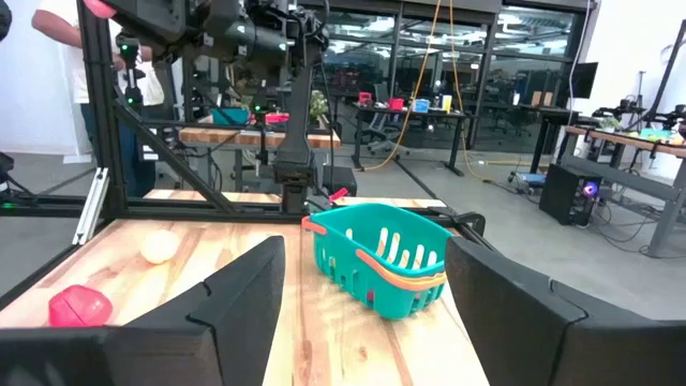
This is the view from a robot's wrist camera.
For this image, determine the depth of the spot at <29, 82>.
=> 3480mm or so.
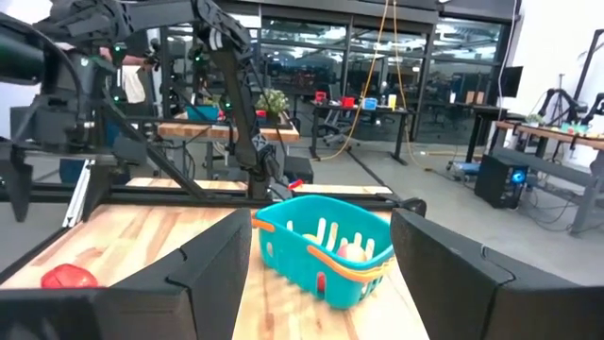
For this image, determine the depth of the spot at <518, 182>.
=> 3221mm or so.
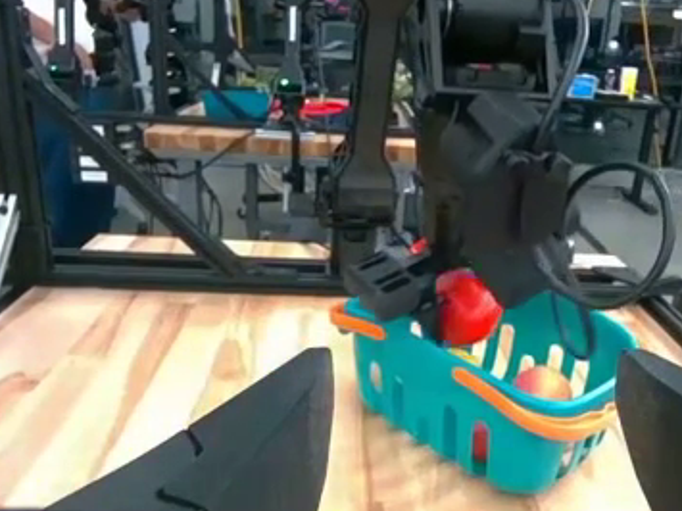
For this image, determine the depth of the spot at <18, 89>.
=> 687mm or so.
